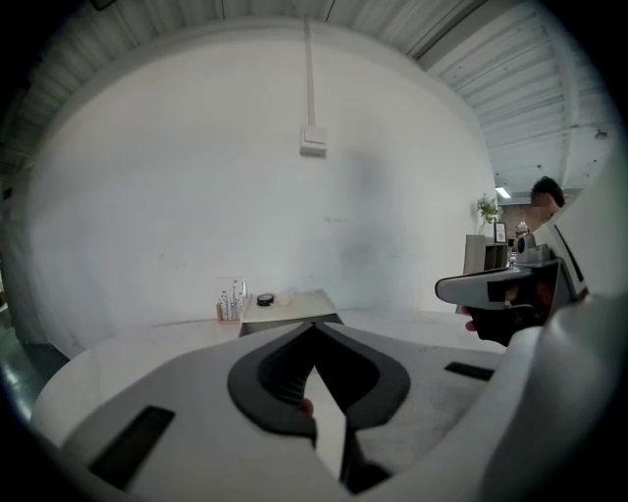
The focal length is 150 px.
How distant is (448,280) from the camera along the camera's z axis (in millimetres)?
128

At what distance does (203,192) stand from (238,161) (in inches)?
5.72

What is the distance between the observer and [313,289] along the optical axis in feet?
1.600

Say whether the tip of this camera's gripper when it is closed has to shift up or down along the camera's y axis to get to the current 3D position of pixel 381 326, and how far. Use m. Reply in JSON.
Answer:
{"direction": "down", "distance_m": 0.173}

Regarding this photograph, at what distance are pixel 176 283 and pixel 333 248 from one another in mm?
540

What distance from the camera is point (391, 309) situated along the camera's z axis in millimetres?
577

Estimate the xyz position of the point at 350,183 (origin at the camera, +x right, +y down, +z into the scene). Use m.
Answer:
(0.132, -0.234, 0.480)

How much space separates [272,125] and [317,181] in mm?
253

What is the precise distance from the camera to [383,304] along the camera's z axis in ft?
1.846

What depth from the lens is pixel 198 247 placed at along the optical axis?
393mm

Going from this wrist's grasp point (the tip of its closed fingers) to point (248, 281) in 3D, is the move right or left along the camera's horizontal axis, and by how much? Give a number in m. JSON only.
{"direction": "left", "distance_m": 0.207}

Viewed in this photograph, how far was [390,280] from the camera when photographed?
1.835 ft

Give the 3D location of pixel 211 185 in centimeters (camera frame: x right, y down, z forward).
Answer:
(-30.8, -20.1, 38.2)

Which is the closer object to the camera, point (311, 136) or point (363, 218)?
point (311, 136)

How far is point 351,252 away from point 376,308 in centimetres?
26.4

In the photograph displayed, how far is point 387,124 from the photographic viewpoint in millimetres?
487

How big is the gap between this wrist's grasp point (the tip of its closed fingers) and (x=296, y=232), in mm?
369

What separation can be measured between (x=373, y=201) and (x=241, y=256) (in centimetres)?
48.6

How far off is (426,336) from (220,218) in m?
0.680

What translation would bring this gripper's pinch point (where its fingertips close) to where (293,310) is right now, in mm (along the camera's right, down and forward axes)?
(-57, 101, 262)

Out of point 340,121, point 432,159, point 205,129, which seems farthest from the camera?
point 432,159

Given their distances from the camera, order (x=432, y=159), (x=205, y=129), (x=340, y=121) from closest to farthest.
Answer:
1. (x=205, y=129)
2. (x=340, y=121)
3. (x=432, y=159)

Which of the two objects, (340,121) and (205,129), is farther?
(340,121)

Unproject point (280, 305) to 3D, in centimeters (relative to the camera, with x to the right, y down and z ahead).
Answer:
(-8.8, 14.8, 38.8)

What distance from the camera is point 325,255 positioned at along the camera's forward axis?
48.6 cm

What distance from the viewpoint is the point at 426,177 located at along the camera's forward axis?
0.560 metres

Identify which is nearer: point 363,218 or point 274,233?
point 274,233
